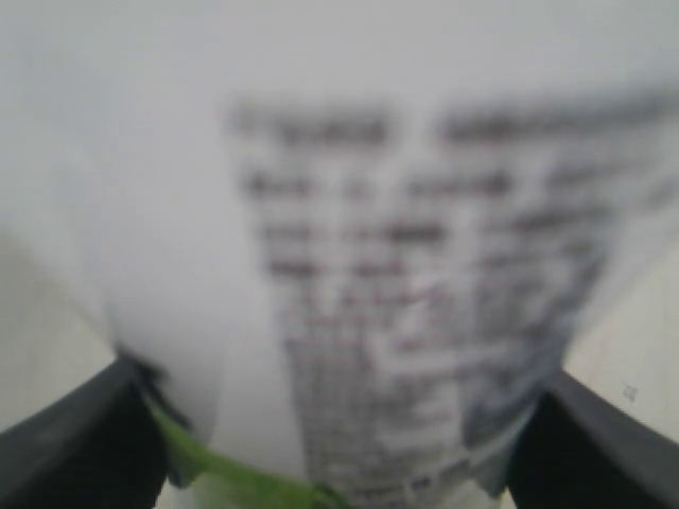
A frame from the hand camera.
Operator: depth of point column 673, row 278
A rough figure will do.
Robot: 168 mm
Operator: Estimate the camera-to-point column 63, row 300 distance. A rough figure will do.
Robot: 172 mm
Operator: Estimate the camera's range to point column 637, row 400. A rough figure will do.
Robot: 143 mm
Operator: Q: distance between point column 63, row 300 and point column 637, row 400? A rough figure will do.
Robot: 175 mm
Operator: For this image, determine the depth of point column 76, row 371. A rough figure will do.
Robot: 155 mm
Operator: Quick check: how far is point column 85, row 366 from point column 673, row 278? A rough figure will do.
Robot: 184 mm
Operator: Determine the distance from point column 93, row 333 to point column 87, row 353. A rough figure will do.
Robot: 7 mm
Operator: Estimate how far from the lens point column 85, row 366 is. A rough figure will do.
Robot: 156 mm
